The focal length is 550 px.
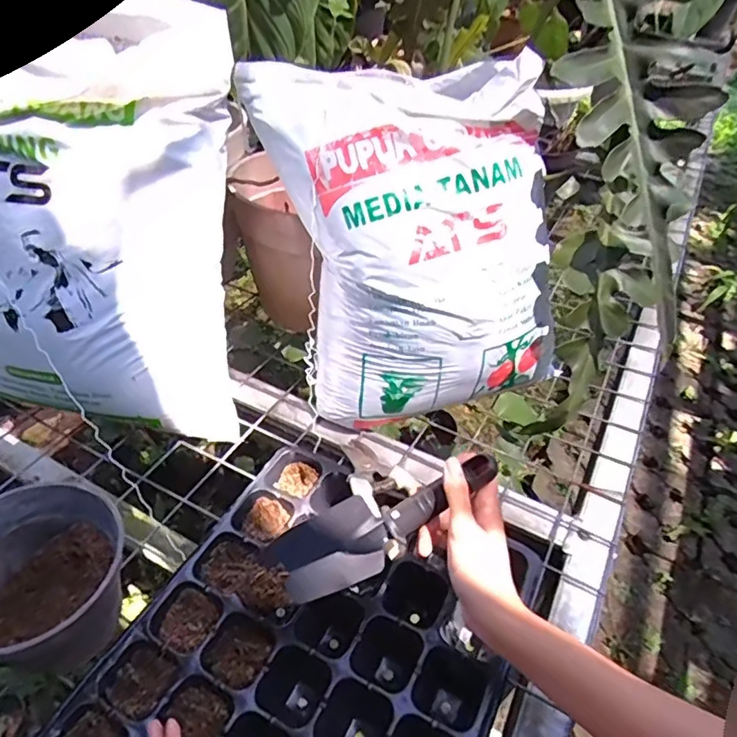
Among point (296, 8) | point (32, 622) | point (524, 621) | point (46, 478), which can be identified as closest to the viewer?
point (524, 621)

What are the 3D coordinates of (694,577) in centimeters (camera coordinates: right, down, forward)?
(88.0, 56.5, 147.6)

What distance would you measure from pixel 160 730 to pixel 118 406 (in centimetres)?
29.0

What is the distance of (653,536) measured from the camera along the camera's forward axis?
5.050 ft

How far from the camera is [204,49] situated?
0.499m

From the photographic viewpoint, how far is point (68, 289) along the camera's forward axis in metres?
0.483

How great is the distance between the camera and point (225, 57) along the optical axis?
49.9 cm

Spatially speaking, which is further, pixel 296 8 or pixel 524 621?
pixel 296 8

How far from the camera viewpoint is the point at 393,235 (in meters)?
0.486

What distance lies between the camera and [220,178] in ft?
1.724

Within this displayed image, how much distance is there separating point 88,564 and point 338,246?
0.335m

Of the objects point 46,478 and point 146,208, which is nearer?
point 146,208

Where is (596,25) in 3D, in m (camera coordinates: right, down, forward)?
(0.210, -0.315, 0.501)

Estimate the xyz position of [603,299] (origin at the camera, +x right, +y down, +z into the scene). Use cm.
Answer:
(24.4, -7.2, 56.8)

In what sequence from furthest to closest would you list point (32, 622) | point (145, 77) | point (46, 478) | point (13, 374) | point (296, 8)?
point (46, 478) > point (296, 8) > point (13, 374) > point (145, 77) > point (32, 622)

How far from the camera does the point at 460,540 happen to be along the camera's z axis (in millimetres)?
383

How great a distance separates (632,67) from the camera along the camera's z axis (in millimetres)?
504

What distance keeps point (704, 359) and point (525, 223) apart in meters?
1.971

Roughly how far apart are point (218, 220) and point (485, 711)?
488mm

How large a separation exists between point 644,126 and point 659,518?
1.411 meters

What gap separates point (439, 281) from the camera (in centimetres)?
49.9

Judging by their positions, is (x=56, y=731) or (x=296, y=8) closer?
(x=56, y=731)

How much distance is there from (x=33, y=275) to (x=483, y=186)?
1.325 ft
